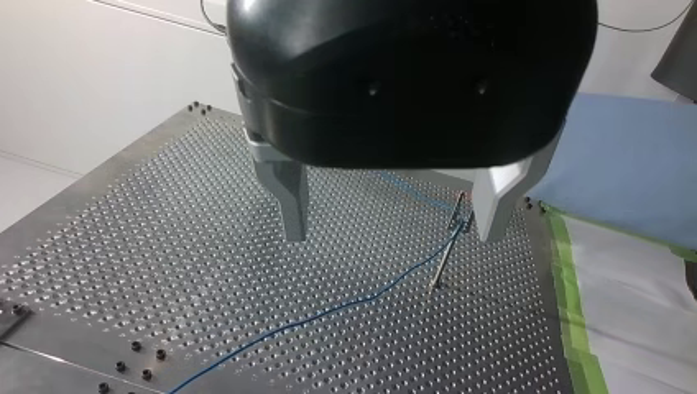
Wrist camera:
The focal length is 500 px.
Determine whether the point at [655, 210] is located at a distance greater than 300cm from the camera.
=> No.
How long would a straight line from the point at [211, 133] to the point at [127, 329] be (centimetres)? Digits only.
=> 54.0
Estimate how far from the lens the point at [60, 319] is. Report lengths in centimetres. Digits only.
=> 57.3
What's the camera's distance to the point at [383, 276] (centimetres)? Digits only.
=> 76.9
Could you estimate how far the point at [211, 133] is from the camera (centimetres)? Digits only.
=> 103.1
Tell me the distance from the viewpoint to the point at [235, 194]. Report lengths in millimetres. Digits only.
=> 866
